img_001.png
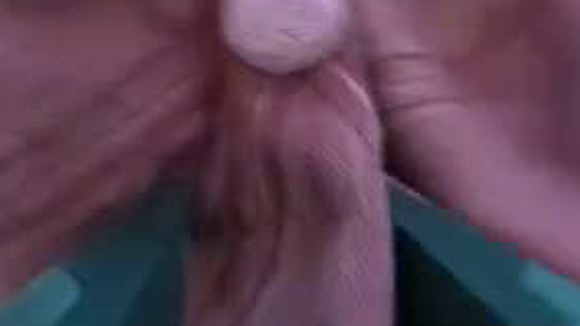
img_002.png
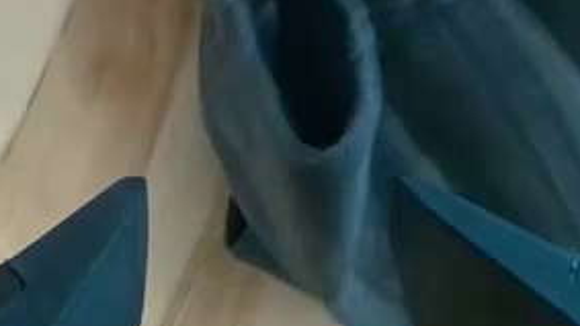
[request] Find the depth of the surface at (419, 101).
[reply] 7.7 in
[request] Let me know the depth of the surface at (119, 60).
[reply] 8.1 in
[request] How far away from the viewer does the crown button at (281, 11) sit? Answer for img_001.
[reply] 3.3 in
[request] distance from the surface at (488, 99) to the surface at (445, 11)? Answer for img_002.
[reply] 1.1 in
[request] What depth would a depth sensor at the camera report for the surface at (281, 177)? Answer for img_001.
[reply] 3.4 in
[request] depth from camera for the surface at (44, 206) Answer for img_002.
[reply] 7.4 in
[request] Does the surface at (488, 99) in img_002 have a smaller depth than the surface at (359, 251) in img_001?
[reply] no
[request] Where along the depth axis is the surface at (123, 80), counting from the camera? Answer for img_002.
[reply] 8.0 in
